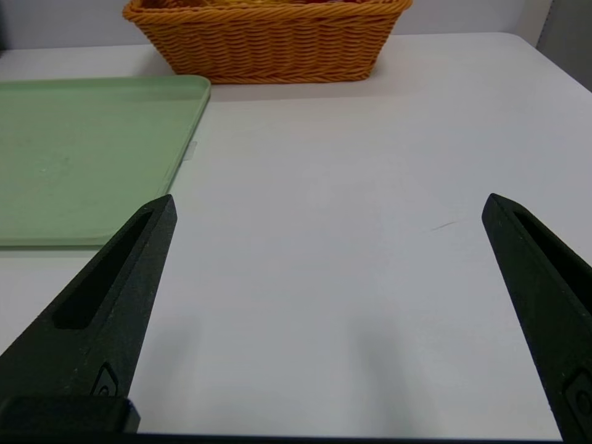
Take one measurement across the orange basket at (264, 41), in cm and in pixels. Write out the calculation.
True span ≈ 24.3 cm
Opposite edges: (151, 41), (385, 41)
Span in pixels = 385 − 151 = 234 px
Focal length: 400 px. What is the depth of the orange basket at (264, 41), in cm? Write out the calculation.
Distance from the camera = focal length × true span / span in pixels = 400 × 24.3 / 234 = 41.5 cm
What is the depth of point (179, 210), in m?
0.291
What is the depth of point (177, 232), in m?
0.273
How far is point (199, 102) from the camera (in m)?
0.421
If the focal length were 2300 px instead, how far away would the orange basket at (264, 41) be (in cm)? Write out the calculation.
Distance from the camera = focal length × true span / span in pixels = 2300 × 24.3 / 234 = 238.8 cm
